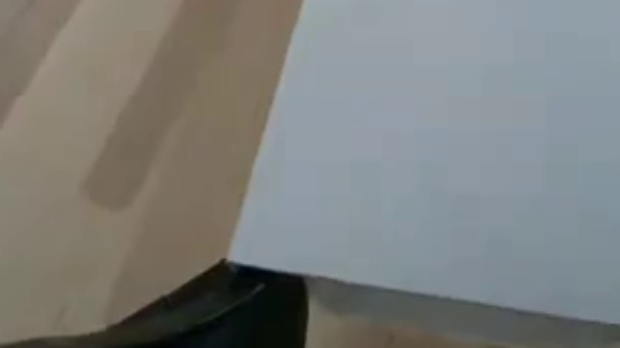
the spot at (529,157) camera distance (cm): 8.7
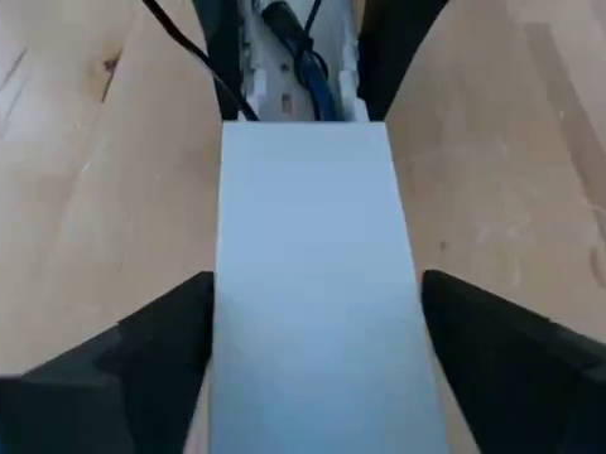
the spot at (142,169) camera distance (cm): 17.6
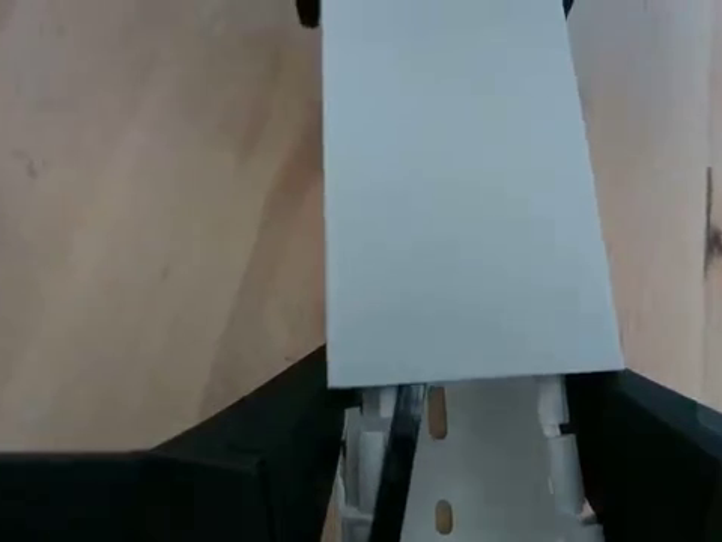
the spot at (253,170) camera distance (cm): 13.6
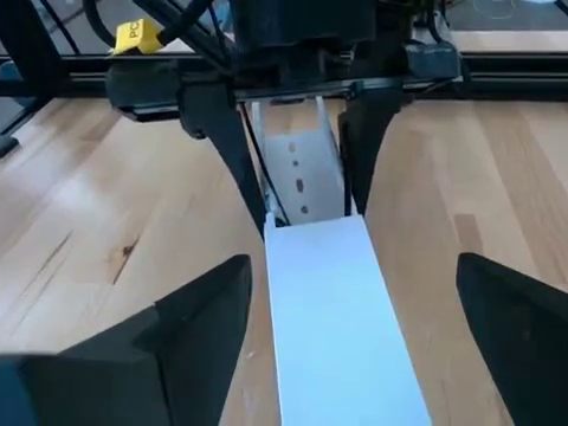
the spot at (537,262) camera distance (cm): 22.8
